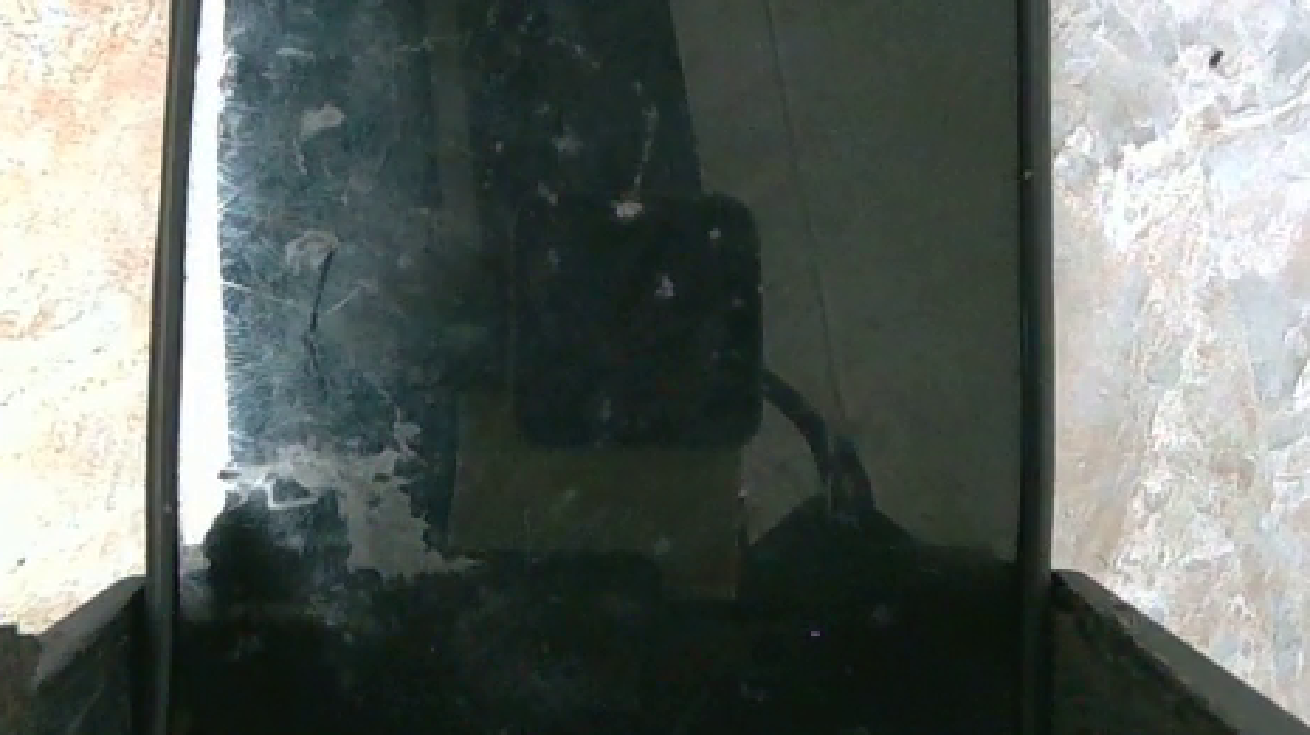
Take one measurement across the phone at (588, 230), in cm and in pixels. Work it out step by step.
Actual size ≈ 7.3 cm
Opposite edges: (164, 228), (1045, 234)
Apparent size = √((1045 − 164)² + (234 − 228)²) = 881 px
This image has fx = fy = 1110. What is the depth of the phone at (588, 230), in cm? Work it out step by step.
Distance from the camera = focal length × actual size ÷ apparent size = 1110 × 7.3 ÷ 881 = 9.2 cm
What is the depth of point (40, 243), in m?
0.115
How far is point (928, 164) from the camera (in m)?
0.092
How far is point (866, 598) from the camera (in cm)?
9.0
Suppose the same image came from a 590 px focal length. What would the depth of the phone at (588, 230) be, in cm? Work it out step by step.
Distance from the camera = focal length × actual size ÷ apparent size = 590 × 7.3 ÷ 881 = 4.9 cm
